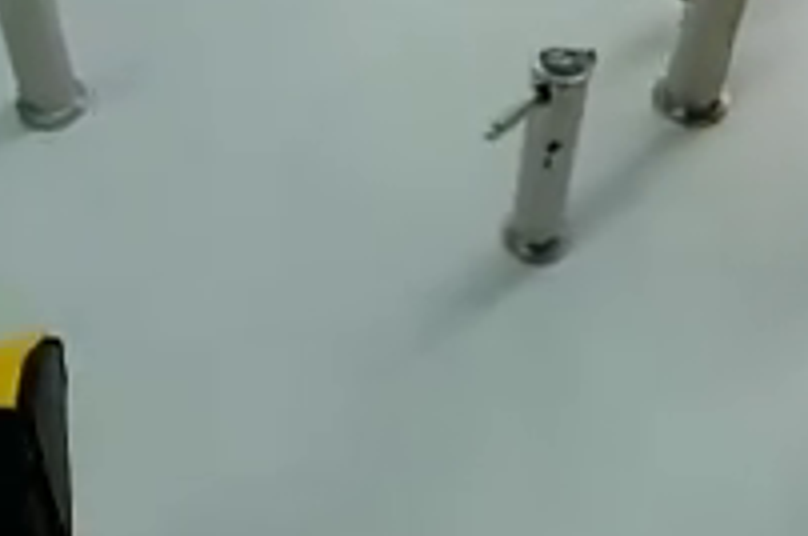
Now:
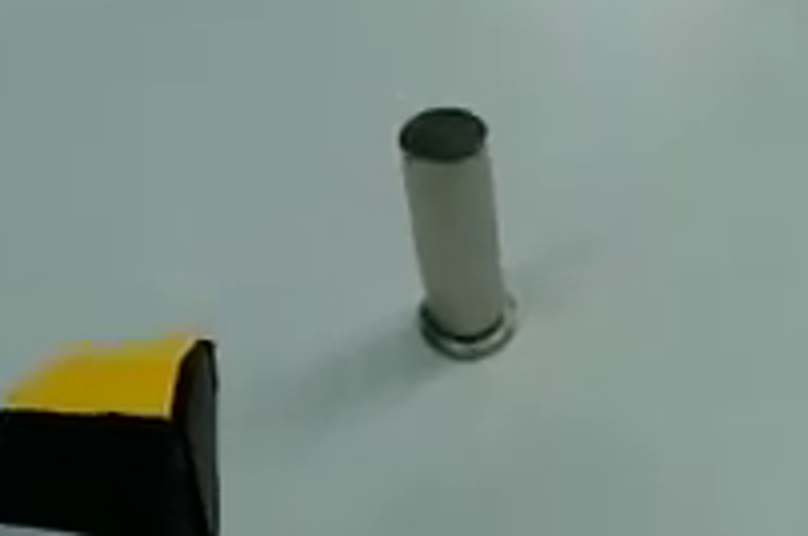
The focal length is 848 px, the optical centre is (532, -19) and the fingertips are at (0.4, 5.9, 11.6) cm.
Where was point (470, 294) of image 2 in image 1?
[43, 75]
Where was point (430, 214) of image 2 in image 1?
[4, 3]
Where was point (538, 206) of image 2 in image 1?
[140, 37]
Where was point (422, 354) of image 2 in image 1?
[12, 128]
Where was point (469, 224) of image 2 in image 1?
[33, 14]
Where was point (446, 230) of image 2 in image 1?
[16, 17]
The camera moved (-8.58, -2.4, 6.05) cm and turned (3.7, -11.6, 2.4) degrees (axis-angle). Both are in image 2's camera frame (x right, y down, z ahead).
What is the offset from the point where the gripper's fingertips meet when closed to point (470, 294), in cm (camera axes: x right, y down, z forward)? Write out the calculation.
Same point in image 1: (43, 75)
Lens distortion: too large to triangulate
Depth by eye ≈ 19.2 cm
Right of the camera ≈ -1.5 cm
Down from the camera ≈ 7.5 cm
From the fingertips = (right, down, depth) − fingertips = (-1.5, 7.5, 19.2) − (0.4, 5.9, 11.6) = (-1.9, 1.6, 7.6) cm
Between the fingers? no
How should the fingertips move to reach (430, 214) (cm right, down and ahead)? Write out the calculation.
Same point in image 1: (4, 3)
Lens distortion: too large to triangulate
Depth by eye ≈ 17.9 cm
Right of the camera ≈ -2.2 cm
Down from the camera ≈ 5.1 cm
From the fingertips = (right, down, depth) − fingertips = (-2.2, 5.1, 17.9) − (0.4, 5.9, 11.6) = (-2.6, -0.8, 6.3) cm
Between the fingers? no
